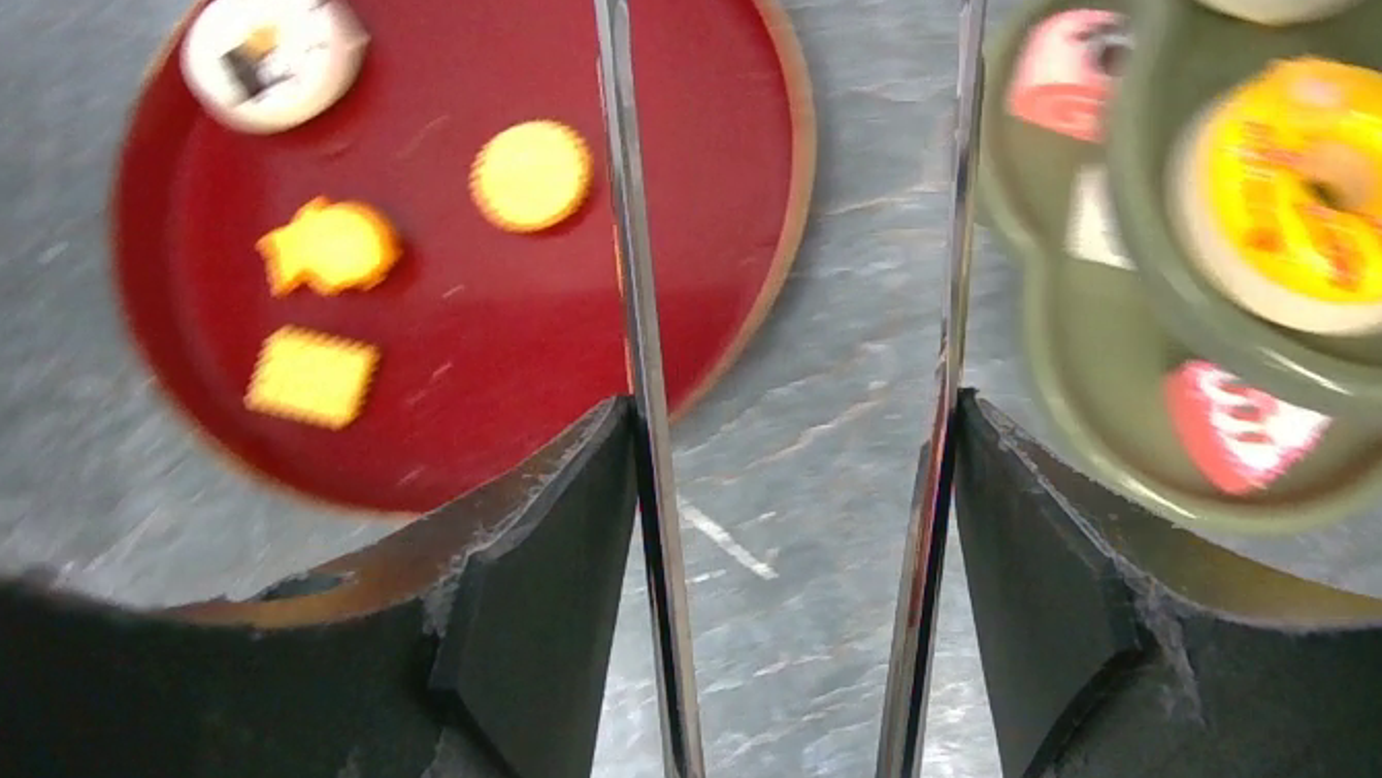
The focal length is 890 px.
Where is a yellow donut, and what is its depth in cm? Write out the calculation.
Location: (533, 164)
Edges: (477, 200), (589, 152)
Apparent size = √((589 - 477)² + (200 - 152)²) = 122 px
Physical size ≈ 5.2 cm
Distance = focal length × physical size / apparent size = 890 × 5.2 / 122 = 37.9 cm
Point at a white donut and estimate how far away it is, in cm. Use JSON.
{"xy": [277, 36], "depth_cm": 38.5}
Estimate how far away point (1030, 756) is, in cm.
10.0
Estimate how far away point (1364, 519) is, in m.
0.341
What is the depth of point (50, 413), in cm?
38.5
